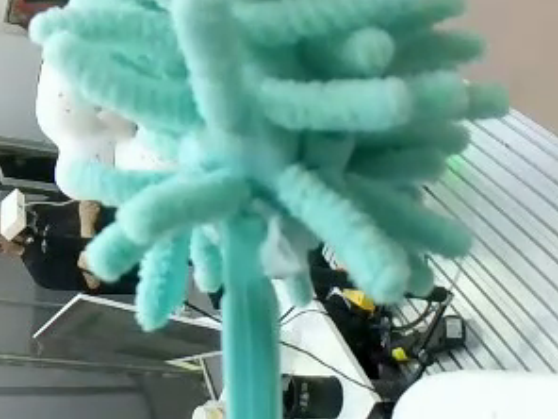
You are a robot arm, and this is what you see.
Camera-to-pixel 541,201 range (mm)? 944 millimeters
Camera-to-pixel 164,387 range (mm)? 4558 millimeters
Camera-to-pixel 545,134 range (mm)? 958 millimeters
